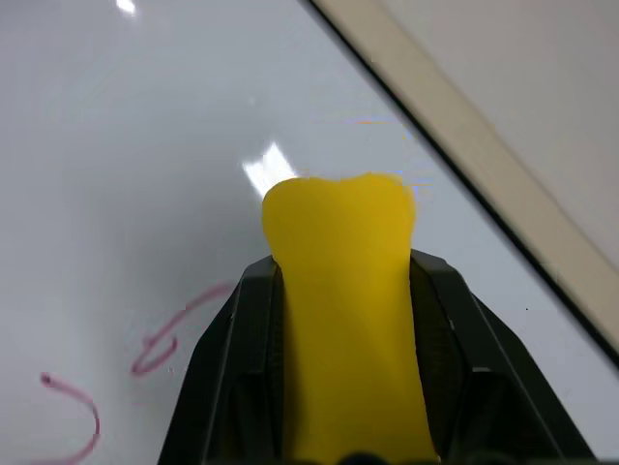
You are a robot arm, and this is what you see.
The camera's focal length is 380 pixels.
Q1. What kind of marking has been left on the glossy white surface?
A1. Curvy pinkish-red pen strokes

Q2. Need depth of the spot at x=343, y=321 from the camera. Answer in inches.
A2. 3.2in.

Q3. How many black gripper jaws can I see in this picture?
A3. There are two black gripper jaws.

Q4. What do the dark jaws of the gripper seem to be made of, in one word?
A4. Plastic

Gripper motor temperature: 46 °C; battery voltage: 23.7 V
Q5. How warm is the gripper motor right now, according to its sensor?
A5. 46 °C

